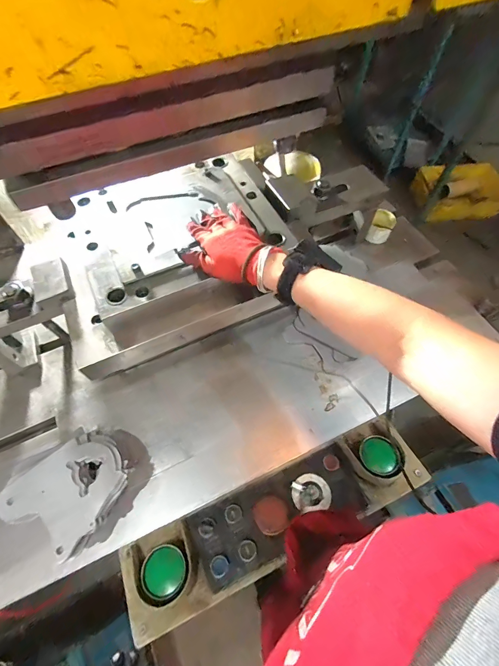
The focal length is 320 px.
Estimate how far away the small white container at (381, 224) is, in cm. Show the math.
Opposite edges: (388, 210), (375, 244)
True size ≈ 8.9 cm
Size in the image = √((388 - 375)² + (244 - 210)²) = 36 px
Distance = focal length · true size / size in the image = 320 · 8.9 / 36 = 79.1 cm
